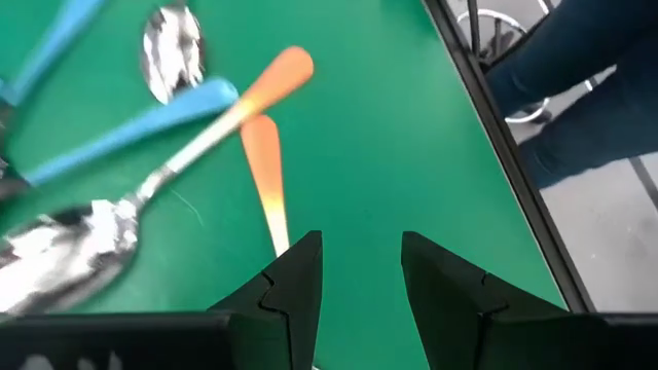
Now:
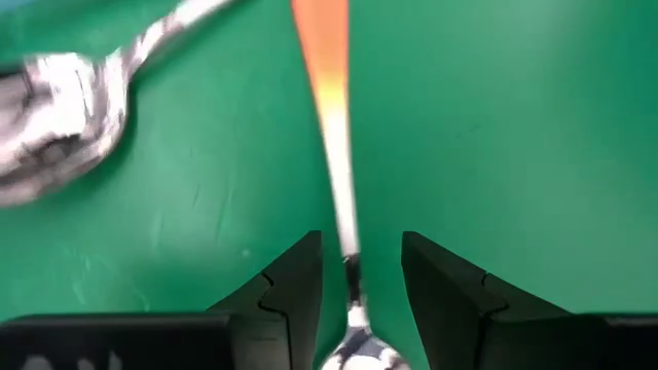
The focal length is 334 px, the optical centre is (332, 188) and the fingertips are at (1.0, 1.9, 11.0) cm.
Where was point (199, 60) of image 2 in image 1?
[182, 193]
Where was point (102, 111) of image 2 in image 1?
[124, 238]
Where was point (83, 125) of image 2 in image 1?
[114, 250]
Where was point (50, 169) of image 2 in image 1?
[94, 278]
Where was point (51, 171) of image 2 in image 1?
[95, 279]
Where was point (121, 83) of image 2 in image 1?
[134, 215]
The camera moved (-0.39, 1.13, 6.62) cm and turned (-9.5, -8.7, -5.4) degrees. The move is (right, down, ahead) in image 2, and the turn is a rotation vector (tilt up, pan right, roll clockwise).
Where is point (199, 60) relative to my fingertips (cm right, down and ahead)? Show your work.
In image 1: (182, 193)
Lens distortion: small
With the camera's turn undone = (182, 193) rotated by (9.5, 8.7, 5.4) degrees = (241, 127)
Shift in y = 127 - 60 = 67 px
Pixels from centre = 127 - 188 = -61 px
Depth = (focal length × move down - pixels from centre × move ahead) / shift = (334 × 1.13 - (-61) × 6.62) / 67 = (377.42 - (-403.82)) / 67 = 781.24 / 67 = 11.7 cm
Right of the camera = (x - centre x) × depth / focal length = (199 - 332) × 11.7 / 334 = -4.7 cm
Down from the camera = (y - centre y) × depth / focal length = (60 - 188) × 11.7 / 334 = -4.5 cm
From the fingertips = (right, down, depth) - fingertips = (-4.7, -4.5, 11.7) - (1.0, 1.9, 11.0) = (-5.7, -6.4, 0.7) cm
Between the fingers? no
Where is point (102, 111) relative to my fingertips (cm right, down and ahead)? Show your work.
In image 1: (124, 238)
Lens distortion: small
With the camera's turn undone = (124, 238) rotated by (9.5, 8.7, 5.4) degrees = (189, 165)
Shift in x = 189 - 102 = 87 px
Pixels from centre = 189 - 332 = -143 px
Depth = (focal length × move right - pixels from centre × move ahead) / shift = (334 × (-0.39) - (-143) × 6.62) / 87 = (-130.26 - (-946.66)) / 87 = 816.4 / 87 = 9.4 cm
Right of the camera = (x - centre x) × depth / focal length = (102 - 332) × 9.4 / 334 = -6.5 cm
Down from the camera = (y - centre y) × depth / focal length = (111 - 188) × 9.4 / 334 = -2.2 cm
From the fingertips = (right, down, depth) - fingertips = (-6.5, -2.2, 9.4) - (1.0, 1.9, 11.0) = (-7.5, -4.1, -1.6) cm
Between the fingers? no
